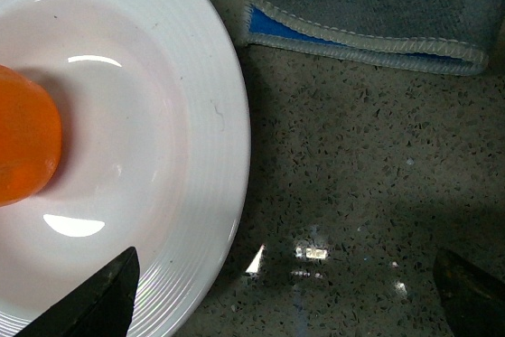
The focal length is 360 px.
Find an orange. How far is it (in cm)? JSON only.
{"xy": [4, 135], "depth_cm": 16.0}
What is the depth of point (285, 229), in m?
0.17
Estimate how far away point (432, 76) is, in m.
0.16
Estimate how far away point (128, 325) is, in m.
0.10
